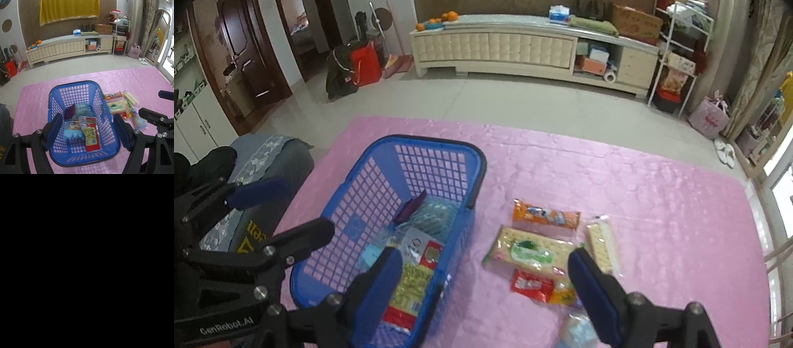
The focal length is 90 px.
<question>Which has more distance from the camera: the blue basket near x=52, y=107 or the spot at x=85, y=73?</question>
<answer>spot at x=85, y=73</answer>
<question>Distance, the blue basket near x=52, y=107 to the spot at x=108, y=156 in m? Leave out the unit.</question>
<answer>0.22</answer>
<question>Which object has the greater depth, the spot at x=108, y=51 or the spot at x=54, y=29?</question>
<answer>spot at x=108, y=51</answer>
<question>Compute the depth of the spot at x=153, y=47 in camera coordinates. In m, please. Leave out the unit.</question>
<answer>1.79</answer>
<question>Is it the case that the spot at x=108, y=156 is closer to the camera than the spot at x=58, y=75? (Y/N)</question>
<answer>Y</answer>
